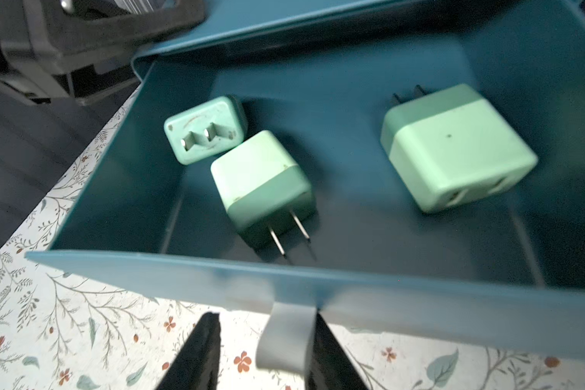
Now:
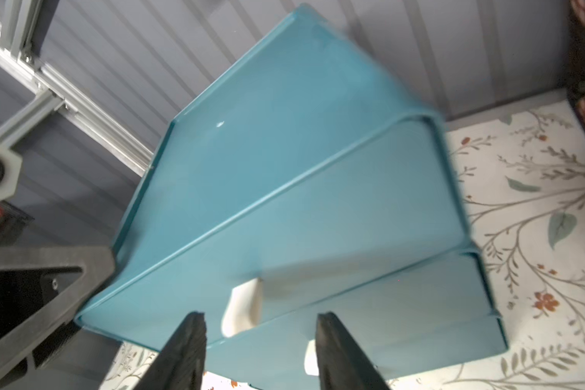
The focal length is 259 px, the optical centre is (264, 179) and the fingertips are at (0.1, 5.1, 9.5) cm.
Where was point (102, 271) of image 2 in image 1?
[194, 12]
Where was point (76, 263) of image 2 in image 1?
out of view
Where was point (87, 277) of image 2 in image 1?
[181, 8]
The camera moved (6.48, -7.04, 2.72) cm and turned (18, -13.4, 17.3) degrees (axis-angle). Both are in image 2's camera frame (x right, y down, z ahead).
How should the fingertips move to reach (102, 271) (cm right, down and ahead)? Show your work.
Same point in image 1: (194, 12)
Lens distortion: small, but non-square pixels can throw off triangulation
Depth ≈ 13.2 cm
Right of the camera ≈ -8.3 cm
Down from the camera ≈ 4.4 cm
Offset = (right, down, depth) − fingertips = (-8.3, 4.4, 13.2) − (0.1, 5.1, 9.5) = (-8.4, -0.7, 3.7) cm
Between the fingers? no
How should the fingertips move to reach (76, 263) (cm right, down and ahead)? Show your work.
Same point in image 1: out of view, so can't triangulate
Depth ≈ 12.8 cm
Right of the camera ≈ -9.3 cm
Down from the camera ≈ 3.9 cm
Offset = (right, down, depth) − fingertips = (-9.3, 3.9, 12.8) − (0.1, 5.1, 9.5) = (-9.4, -1.2, 3.3) cm
Between the fingers? no
